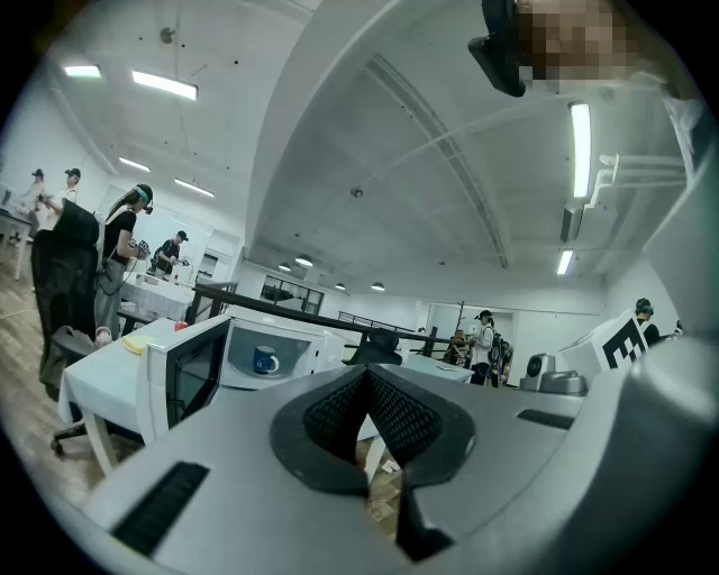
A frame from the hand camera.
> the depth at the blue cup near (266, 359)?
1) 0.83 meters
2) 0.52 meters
2)
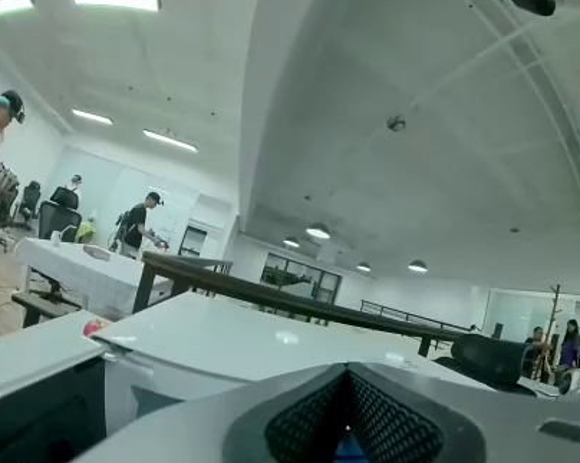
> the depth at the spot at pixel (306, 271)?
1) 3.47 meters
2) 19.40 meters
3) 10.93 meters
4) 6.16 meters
4)
